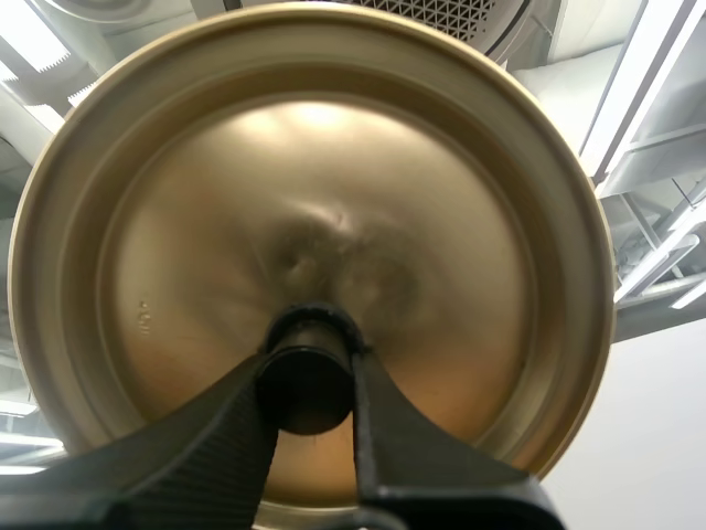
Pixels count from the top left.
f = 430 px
Camera distance of the lid at pixel (441, 222) in m? Just the number.
Answer:
0.151
Report the depth value at the spot at pixel (212, 255). Report lengths in m. Just the number.
Answer:
0.154
camera to the spot at pixel (173, 252) distance pls
Report lengths in m. Just the number.
Answer:
0.154
How far away does the spot at pixel (378, 298) sit from the point where this was shot in m? Just the number.
Answer:
0.155
Length of the straight line joining the spot at pixel (222, 194) and the lid at pixel (441, 222) in m? Just the number.
Answer:
0.077
From the camera, how far is the spot at pixel (357, 282) in m? Just the number.
Answer:
0.154
Depth reading at the spot at pixel (222, 194) in m? Just the number.
Answer:
0.150
How far does the camera sit from the spot at pixel (318, 230) in m? Just the number.
Answer:
0.151
